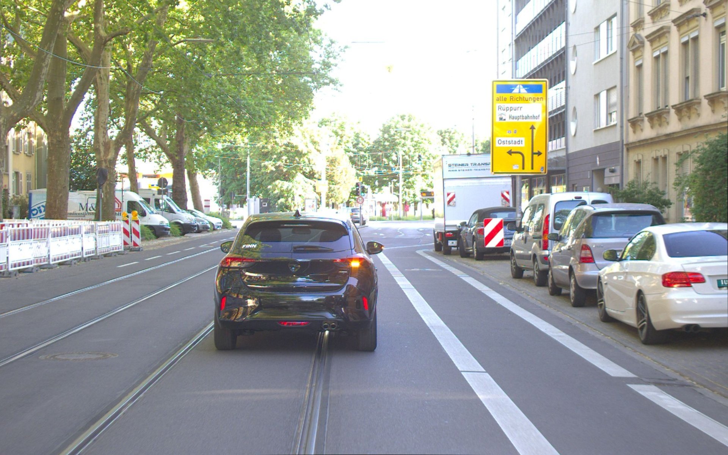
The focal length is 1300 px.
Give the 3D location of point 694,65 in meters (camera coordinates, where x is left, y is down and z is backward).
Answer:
(-10.23, -4.81, -39.87)

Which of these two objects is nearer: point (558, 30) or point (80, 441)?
point (80, 441)

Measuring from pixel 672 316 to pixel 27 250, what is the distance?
18.9m

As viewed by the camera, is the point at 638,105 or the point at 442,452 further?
the point at 638,105

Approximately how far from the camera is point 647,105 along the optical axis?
46400mm

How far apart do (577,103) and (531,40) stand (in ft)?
64.8

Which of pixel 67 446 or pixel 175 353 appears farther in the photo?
pixel 175 353

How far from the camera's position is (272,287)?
1268cm

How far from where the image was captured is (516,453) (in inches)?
322

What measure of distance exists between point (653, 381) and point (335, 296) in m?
3.11

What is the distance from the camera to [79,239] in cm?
3511

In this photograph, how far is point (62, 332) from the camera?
15.3 meters

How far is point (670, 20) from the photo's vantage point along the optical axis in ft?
141

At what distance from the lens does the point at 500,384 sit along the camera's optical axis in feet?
37.5

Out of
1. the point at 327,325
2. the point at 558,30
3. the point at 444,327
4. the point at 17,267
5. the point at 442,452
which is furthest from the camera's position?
the point at 558,30

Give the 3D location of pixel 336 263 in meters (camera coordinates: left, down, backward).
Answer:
(0.25, 0.39, -12.73)

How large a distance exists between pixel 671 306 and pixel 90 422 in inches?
295

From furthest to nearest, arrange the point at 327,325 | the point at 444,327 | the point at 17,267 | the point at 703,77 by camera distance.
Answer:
the point at 703,77, the point at 17,267, the point at 444,327, the point at 327,325

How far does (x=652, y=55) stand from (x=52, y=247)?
75.4 ft

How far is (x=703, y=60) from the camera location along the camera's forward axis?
38.8 meters

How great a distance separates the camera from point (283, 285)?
1272cm

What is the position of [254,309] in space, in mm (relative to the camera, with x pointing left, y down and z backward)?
(1043, 840, -12702)

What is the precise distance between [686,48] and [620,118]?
10.4m
